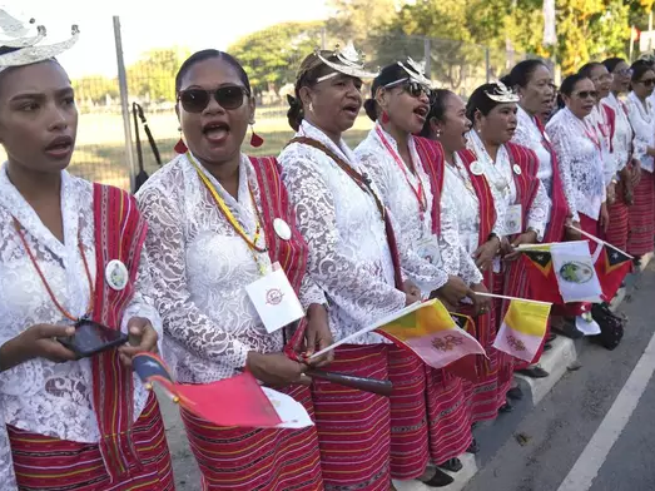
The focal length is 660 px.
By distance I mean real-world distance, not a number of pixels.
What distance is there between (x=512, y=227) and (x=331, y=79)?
1.82 m

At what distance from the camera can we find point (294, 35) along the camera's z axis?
7.64 metres

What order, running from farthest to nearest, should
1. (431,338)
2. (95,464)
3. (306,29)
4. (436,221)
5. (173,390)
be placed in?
(306,29)
(436,221)
(431,338)
(95,464)
(173,390)

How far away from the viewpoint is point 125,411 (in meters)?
1.93

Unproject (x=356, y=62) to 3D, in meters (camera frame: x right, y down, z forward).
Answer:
(0.12, -0.79, 2.85)

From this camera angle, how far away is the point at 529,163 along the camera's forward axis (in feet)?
14.1

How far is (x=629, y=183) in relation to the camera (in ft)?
21.0

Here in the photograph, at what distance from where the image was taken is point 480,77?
13.6 m

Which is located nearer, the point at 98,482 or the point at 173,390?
the point at 173,390

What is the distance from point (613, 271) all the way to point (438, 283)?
7.32ft

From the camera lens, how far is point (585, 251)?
3.86 m

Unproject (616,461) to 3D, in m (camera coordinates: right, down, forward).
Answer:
(1.60, 1.20, 3.64)

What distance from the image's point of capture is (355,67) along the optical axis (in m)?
2.81

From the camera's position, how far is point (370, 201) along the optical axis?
2.76 meters

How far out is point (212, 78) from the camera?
2195 millimetres

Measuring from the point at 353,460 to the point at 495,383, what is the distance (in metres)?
1.45

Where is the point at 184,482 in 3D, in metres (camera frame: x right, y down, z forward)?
(-0.73, 1.22, 3.38)

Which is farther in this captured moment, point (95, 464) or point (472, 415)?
point (472, 415)

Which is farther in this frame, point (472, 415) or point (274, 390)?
point (472, 415)

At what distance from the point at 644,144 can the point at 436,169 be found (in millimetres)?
4714

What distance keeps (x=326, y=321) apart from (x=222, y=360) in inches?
18.3

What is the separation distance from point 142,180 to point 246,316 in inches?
98.0

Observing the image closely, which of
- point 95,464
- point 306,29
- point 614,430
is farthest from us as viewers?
point 306,29
